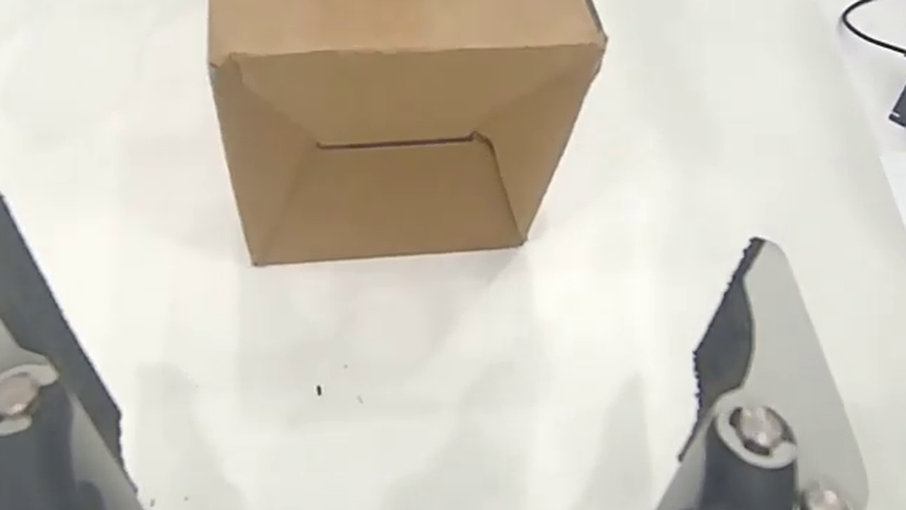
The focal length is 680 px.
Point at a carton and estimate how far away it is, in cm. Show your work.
Pixel: (398, 20)
Edges: (207, 59), (604, 38)
Span in pixels = √((604 - 207)² + (59 - 38)²) = 398 px
True span ≈ 8.0 cm
Distance = focal length · true span / span in pixels = 680 · 8.0 / 398 = 13.7 cm
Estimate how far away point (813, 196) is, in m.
0.224
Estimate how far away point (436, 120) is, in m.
0.152
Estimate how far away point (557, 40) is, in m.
0.137
